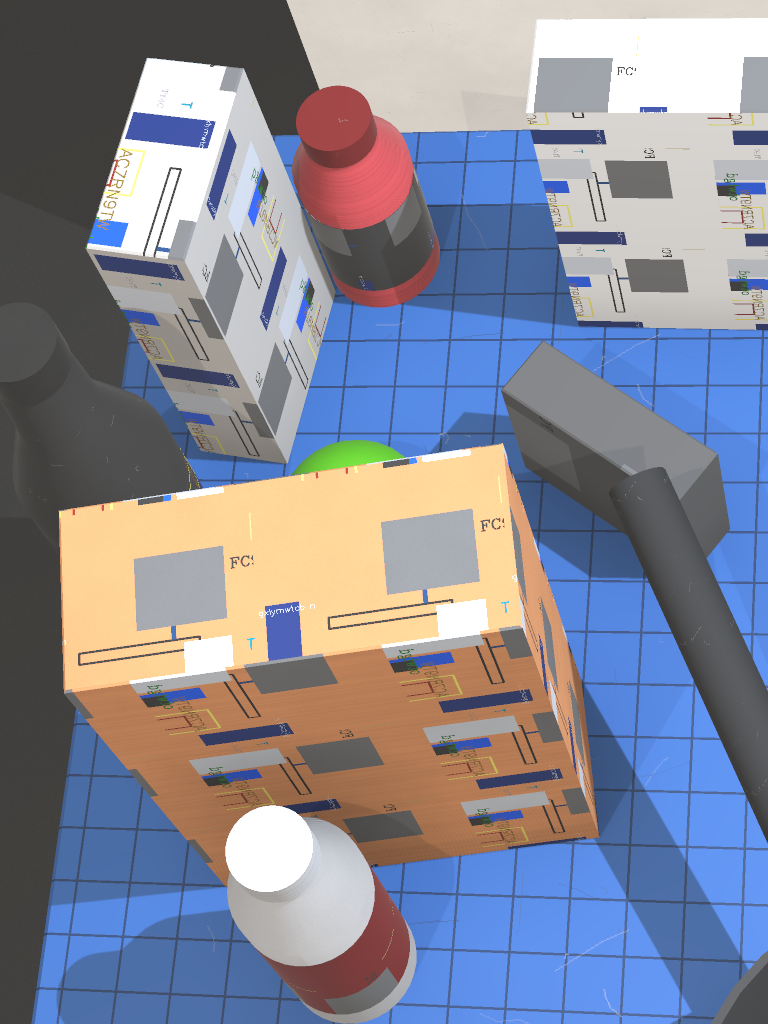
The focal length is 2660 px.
[request] i need the depth for the bottle located at column 318, row 914
In centimetres, please. Leave out the unit.
[reply] 90.7
[request] Measure the straight-line distance from the box located at column 334, row 657 to the bottle located at column 318, row 914. In centimetres, please. Leave out the unit.
[reply] 11.7
[request] Give the depth of the surface at column 73, row 260 relative to the camera. In centimetres, please. Leave out the unit.
[reply] 196.2
